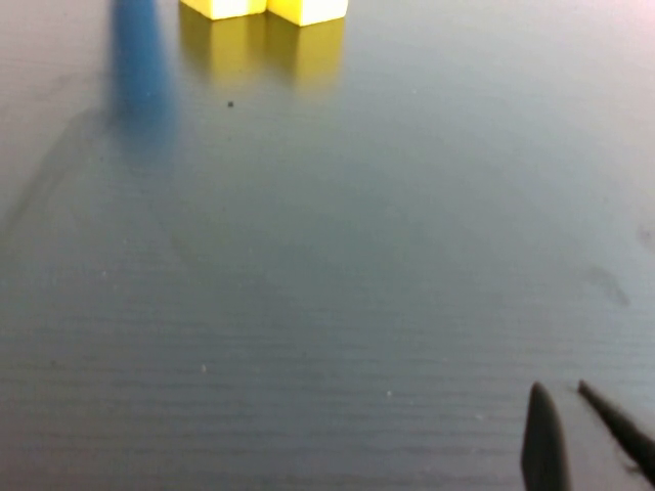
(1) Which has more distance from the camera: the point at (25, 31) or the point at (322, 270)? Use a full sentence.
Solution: Out of the point at (322, 270) and the point at (25, 31), the one further from the camera is the point at (25, 31).
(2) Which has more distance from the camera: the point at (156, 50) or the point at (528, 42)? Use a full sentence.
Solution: Out of the point at (528, 42) and the point at (156, 50), the one further from the camera is the point at (528, 42).
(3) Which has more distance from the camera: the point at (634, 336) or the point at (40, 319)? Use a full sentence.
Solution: Out of the point at (40, 319) and the point at (634, 336), the one further from the camera is the point at (634, 336).
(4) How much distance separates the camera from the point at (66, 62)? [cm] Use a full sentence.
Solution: In this image, the depth of the point at (66, 62) is roughly 25.7 cm.
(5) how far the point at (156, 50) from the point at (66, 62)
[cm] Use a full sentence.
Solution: The distance of the point at (156, 50) from the point at (66, 62) is about 4.0 cm.
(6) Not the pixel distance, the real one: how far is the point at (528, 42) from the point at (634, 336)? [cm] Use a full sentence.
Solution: From the point at (528, 42) to the point at (634, 336) it is 22.6 cm.
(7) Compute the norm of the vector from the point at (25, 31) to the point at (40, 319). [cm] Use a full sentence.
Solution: Measured point to point, the point at (25, 31) and the point at (40, 319) are 17.3 cm apart.
